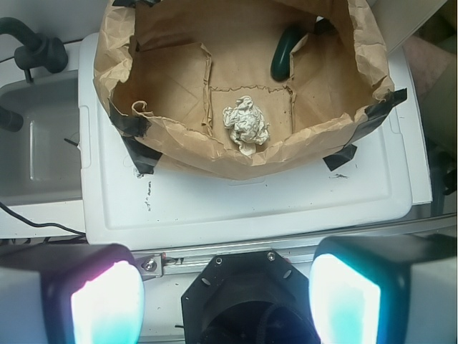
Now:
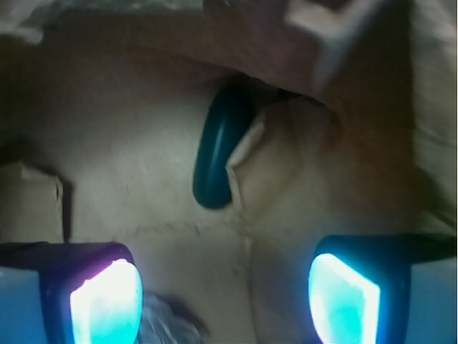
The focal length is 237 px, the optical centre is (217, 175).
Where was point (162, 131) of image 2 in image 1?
[257, 44]
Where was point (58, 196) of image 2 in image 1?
[206, 66]
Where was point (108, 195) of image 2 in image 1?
[229, 69]
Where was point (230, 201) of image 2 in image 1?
[287, 76]
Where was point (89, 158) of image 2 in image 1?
[222, 52]
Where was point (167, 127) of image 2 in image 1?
[260, 43]
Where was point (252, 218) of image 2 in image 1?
[296, 87]
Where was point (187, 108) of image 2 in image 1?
[270, 36]
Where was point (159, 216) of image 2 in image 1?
[252, 81]
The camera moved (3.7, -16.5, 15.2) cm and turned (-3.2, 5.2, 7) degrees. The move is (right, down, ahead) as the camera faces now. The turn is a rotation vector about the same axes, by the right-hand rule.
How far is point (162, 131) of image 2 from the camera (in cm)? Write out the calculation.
Same point in image 1: (257, 44)
Lens distortion: small
Corrected for the turn = (257, 44) rotated by (3.2, -5.2, -7) degrees = (219, 25)
Shift in y = 25 − 131 = -106 px
Pixels from centre = 25 − 175 = -150 px
Depth = (focal length × move down − pixels from centre × move ahead) ÷ shift = (237 × (-16.5) − (-150) × 15.2) ÷ (-106) = (-3910.5 − (-2280)) ÷ (-106) = -1630.5 ÷ (-106) = 15.4 cm
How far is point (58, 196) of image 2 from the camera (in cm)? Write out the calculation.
Same point in image 1: (206, 66)
Lens distortion: too large to triangulate
Depth ≈ 13.7 cm
